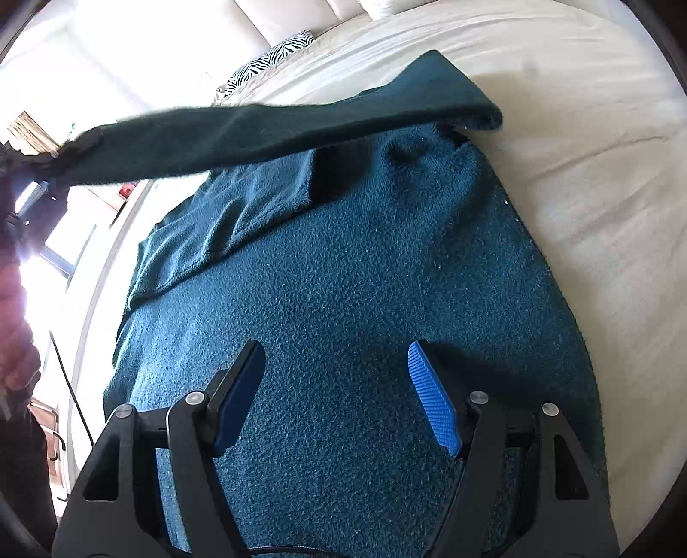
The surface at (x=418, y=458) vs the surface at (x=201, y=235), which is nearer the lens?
The surface at (x=418, y=458).
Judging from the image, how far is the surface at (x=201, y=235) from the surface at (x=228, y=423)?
29 cm.
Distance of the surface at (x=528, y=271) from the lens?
12 cm.
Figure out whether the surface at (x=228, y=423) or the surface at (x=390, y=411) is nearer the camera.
The surface at (x=228, y=423).
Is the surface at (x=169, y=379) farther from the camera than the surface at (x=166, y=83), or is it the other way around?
The surface at (x=166, y=83).
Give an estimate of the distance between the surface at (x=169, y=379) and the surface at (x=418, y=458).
24 cm.
